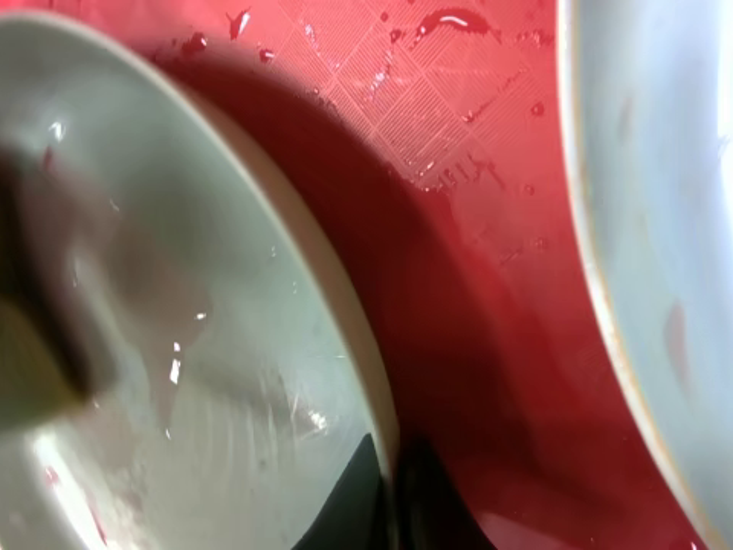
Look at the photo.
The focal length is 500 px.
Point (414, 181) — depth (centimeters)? I'd say 8.4 cm.
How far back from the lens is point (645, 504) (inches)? I'd estimate 2.9 in.
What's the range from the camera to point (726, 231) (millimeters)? Somewhere near 58 mm.
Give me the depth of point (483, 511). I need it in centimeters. It's about 9.1 cm away.
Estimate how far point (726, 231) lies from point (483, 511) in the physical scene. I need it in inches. I'd say 2.5 in.
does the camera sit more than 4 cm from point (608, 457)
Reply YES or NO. YES
